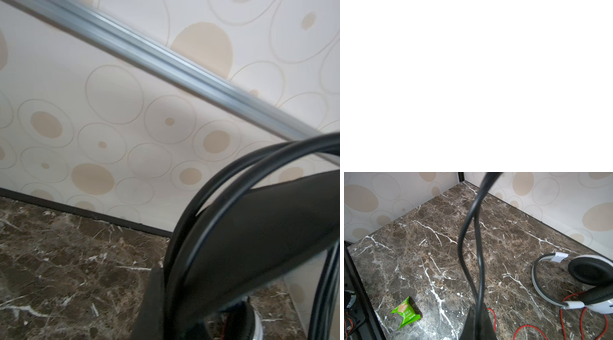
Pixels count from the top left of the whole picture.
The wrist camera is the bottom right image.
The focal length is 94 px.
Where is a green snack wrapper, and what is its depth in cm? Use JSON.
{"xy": [405, 311], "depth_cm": 27.3}
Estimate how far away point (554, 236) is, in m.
0.427
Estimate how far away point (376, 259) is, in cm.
38.4
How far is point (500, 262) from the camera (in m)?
0.371
